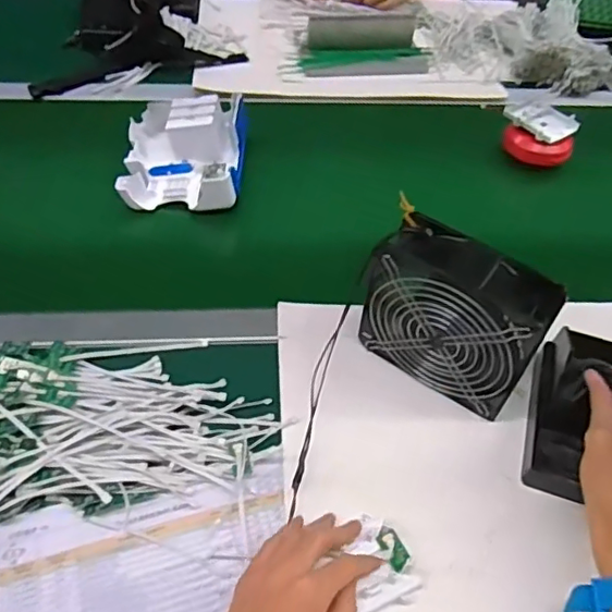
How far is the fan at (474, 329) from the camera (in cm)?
55.6
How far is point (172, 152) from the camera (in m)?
0.74
